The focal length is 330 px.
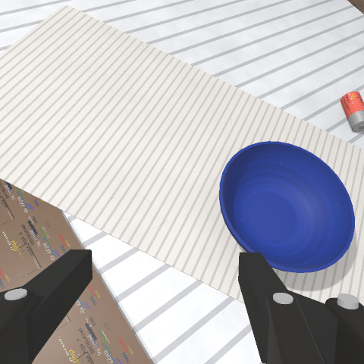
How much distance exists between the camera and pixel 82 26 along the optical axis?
0.441 metres

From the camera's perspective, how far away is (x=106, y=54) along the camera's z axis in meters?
0.424

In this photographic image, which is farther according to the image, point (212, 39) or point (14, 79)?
point (212, 39)

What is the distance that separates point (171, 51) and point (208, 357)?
0.369 meters

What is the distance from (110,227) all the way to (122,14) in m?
0.317

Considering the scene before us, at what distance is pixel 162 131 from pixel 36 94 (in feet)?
0.477

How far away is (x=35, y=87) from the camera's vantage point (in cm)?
38.1

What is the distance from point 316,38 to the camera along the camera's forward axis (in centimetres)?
52.2

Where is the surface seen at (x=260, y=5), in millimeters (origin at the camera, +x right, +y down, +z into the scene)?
(130, -291, 538)

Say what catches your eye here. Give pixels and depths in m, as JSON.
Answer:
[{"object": "bowl", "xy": [286, 207], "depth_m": 0.355}, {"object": "battery", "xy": [356, 112], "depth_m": 0.422}]

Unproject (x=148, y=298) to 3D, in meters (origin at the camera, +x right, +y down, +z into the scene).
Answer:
(-0.029, 0.104, 0.293)

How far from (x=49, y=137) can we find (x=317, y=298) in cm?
31.8

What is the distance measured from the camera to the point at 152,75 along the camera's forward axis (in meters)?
0.420

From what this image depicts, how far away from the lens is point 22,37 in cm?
41.4

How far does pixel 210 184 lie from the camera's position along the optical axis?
0.358 metres

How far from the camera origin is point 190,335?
283 millimetres
